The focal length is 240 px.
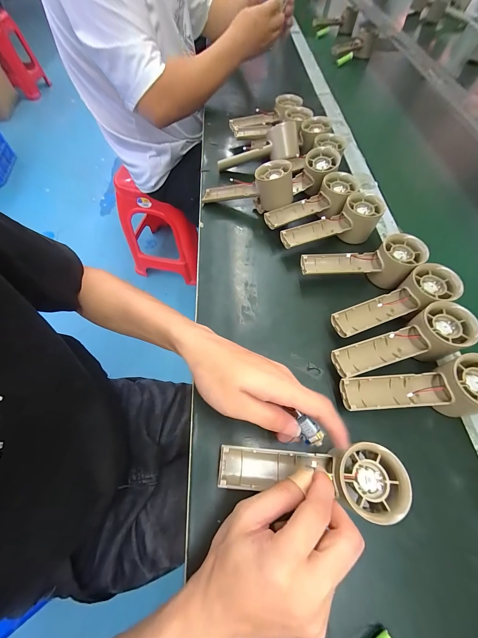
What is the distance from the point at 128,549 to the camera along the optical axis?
0.317 meters

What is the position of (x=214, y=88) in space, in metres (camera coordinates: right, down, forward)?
(-0.062, -0.567, 0.615)

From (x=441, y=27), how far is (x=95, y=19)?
1.424m

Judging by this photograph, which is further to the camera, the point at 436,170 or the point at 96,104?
the point at 436,170

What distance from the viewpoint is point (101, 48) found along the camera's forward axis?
1.650 ft

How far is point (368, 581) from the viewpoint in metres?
0.211

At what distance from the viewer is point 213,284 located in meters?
0.365

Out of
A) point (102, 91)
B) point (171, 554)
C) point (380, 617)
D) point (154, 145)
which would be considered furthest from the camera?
point (154, 145)

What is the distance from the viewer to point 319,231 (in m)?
0.393

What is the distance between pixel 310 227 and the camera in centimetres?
39.0

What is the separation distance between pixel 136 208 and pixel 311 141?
0.763m

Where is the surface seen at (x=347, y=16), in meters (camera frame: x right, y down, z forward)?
(0.390, -1.086, 0.912)

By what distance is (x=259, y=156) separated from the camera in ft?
1.587

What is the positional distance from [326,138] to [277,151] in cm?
9.3

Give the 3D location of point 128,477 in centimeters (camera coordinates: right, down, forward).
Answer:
(-16.8, 23.8, 36.1)

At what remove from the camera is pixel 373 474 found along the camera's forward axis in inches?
8.38

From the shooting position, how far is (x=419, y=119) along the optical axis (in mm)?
983

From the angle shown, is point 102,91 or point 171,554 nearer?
point 171,554

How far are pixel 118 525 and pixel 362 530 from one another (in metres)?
0.312

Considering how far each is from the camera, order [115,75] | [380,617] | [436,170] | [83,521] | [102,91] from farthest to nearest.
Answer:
[436,170]
[102,91]
[115,75]
[83,521]
[380,617]

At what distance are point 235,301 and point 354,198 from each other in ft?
0.814

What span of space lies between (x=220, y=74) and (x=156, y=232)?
100.0cm
